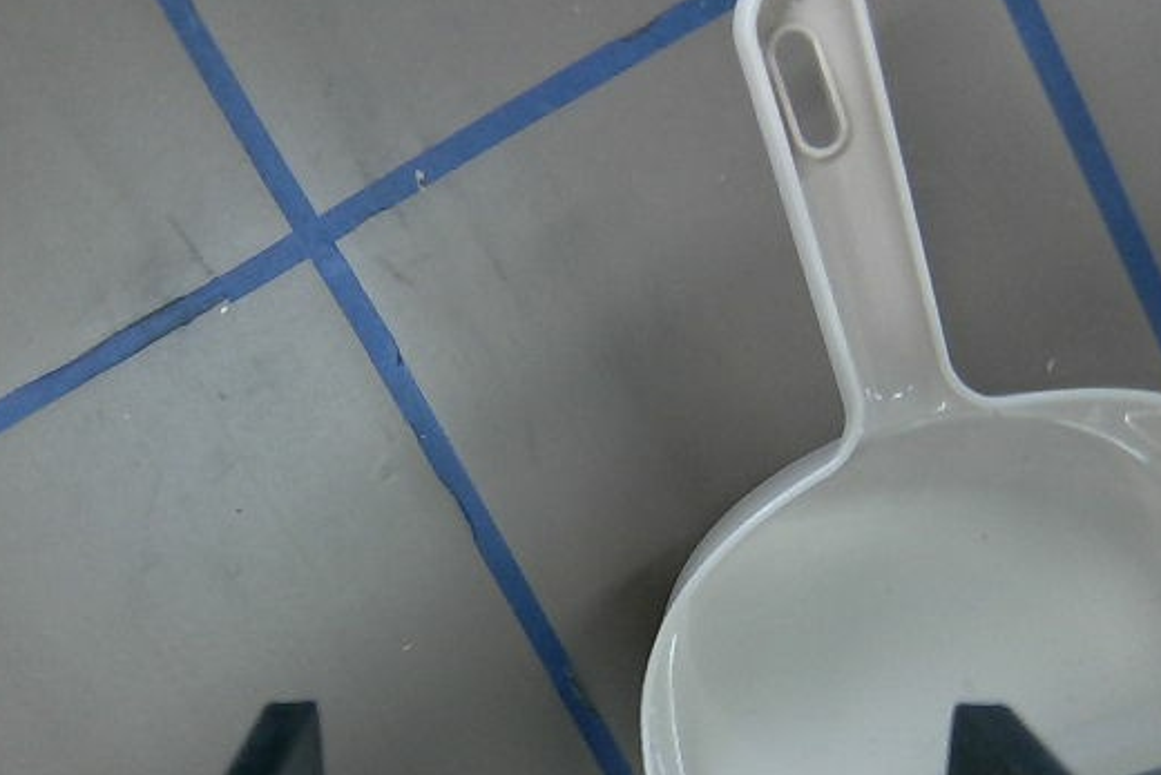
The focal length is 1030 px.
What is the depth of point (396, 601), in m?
0.37
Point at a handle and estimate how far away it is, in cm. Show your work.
Position in the image: (802, 21)
Endpoints: (785, 205), (904, 174)
Apparent size = √((904 − 785)² + (205 − 174)²) = 123 px
Real size ≈ 4.0 cm
Distance = focal length × real size / apparent size = 1030 × 4.0 / 123 = 33.5 cm
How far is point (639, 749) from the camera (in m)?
0.37
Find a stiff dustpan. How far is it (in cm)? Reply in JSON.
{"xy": [1037, 552], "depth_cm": 35.6}
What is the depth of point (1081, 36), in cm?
33.6
